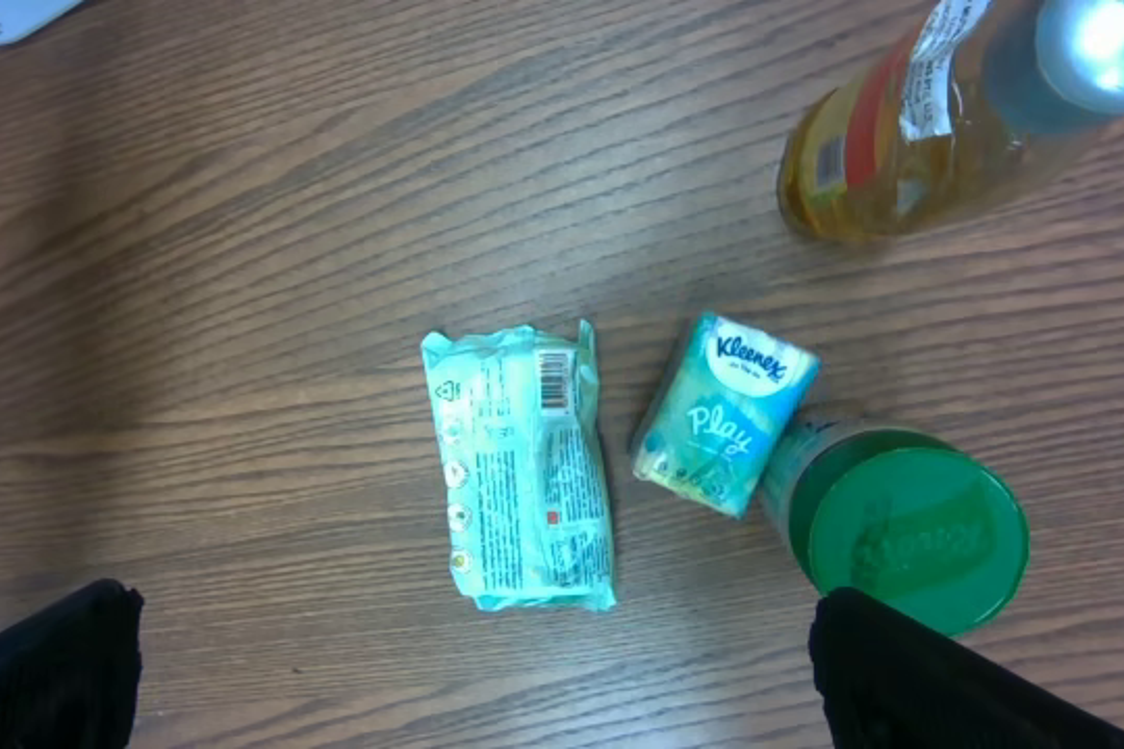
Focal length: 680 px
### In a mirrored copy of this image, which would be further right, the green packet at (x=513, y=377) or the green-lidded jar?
the green packet

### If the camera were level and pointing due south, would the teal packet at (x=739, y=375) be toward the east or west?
west

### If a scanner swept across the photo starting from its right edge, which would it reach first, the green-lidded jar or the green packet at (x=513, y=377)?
the green-lidded jar

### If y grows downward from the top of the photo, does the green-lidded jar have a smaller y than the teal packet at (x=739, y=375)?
no

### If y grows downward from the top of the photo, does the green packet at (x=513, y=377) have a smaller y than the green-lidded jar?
yes

